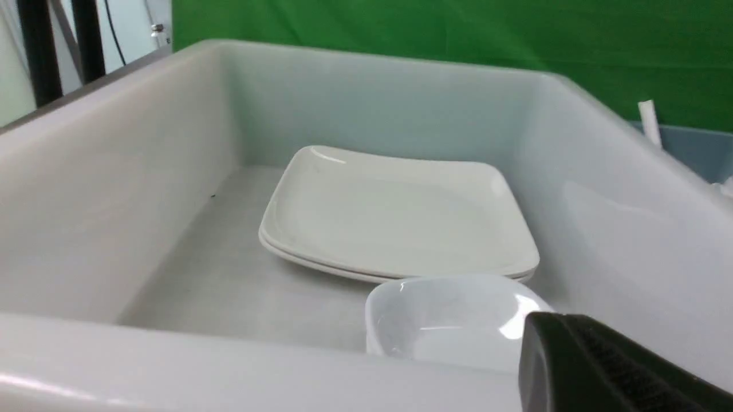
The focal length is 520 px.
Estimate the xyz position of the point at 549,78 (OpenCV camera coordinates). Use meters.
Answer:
(0.193, -0.144, 0.555)

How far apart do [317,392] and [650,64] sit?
0.622 metres

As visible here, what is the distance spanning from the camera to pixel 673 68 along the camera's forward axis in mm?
609

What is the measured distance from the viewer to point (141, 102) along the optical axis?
38.4cm

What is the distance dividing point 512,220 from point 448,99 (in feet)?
0.542

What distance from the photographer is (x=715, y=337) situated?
265 mm

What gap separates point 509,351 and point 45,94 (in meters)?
0.926

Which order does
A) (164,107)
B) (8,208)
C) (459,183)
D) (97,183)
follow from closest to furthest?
(8,208), (97,183), (164,107), (459,183)

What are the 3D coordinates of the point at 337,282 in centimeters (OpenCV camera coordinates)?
(-2.5, 5.7, 42.1)

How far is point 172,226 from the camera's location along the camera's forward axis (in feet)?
1.468

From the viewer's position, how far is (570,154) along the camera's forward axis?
1.546 ft

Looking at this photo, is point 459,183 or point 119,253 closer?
point 119,253

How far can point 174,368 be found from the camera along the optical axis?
0.136 metres

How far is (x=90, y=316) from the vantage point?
329mm

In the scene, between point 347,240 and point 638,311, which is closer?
point 638,311

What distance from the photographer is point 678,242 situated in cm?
30.2

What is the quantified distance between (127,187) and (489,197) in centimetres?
34.7

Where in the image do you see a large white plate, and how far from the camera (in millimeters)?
(395, 217), 508 millimeters
